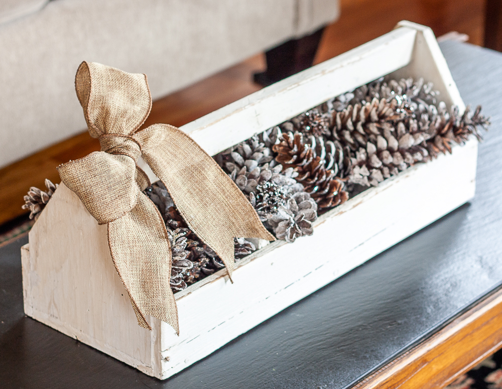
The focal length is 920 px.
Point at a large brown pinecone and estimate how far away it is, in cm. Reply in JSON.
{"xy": [397, 89], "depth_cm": 121.3}
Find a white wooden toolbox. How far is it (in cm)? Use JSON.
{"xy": [274, 267], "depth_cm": 102.4}
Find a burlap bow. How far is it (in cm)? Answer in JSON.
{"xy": [128, 182], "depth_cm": 94.2}
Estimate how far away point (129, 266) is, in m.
0.939
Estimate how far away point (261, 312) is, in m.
1.044
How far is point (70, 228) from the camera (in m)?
0.983
